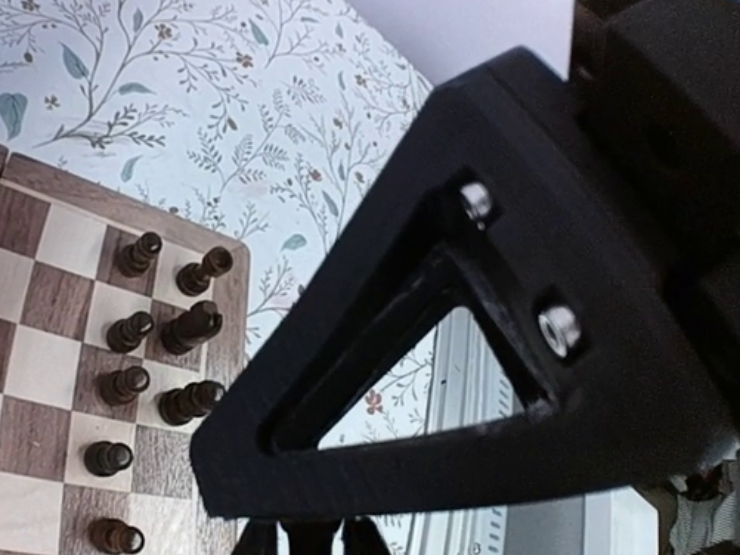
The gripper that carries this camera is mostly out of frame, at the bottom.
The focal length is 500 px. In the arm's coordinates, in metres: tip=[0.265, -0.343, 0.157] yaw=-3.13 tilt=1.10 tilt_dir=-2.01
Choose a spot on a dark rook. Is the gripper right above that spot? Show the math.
Dark rook: at (197, 326)
Where the gripper would land: (131, 525)
Offset right in the picture ≈ 0.019 m
Offset up in the picture ≈ 0.086 m
Picture right, in the arm's axes = (cos(yaw), sin(yaw)) = (cos(-3.13), sin(-3.13)) = (-1.000, -0.012)
Picture up, in the arm's axes = (-sin(yaw), cos(yaw)) = (0.012, -1.000)
Move = offset right · picture right + offset up · picture up = 0.019 · (-1.000, -0.012) + 0.086 · (0.012, -1.000) = (-0.018, -0.086) m
Target = tip + move = (0.265, -0.343) + (-0.018, -0.086) = (0.247, -0.429) m
Length of the move = √((-0.018)² + (-0.086)²) = 0.088 m
Lined up (within 0.02 m)? 0.088 ≥ 0.02, so no
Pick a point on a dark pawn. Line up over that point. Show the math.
Dark pawn: at (127, 334)
Where the gripper would land: (131, 525)
Offset right in the picture ≈ -0.007 m
Offset up in the picture ≈ 0.078 m
Picture right, in the arm's axes = (cos(yaw), sin(yaw)) = (cos(-3.13), sin(-3.13)) = (-1.000, -0.012)
Picture up, in the arm's axes = (-sin(yaw), cos(yaw)) = (0.012, -1.000)
Move = offset right · picture right + offset up · picture up = -0.007 · (-1.000, -0.012) + 0.078 · (0.012, -1.000) = (0.008, -0.078) m
Target = tip + move = (0.265, -0.343) + (0.008, -0.078) = (0.273, -0.421) m
Length of the move = √(0.008² + (-0.078)²) = 0.078 m
Already lined up (within 0.02 m)? 0.078 ≥ 0.02, so no
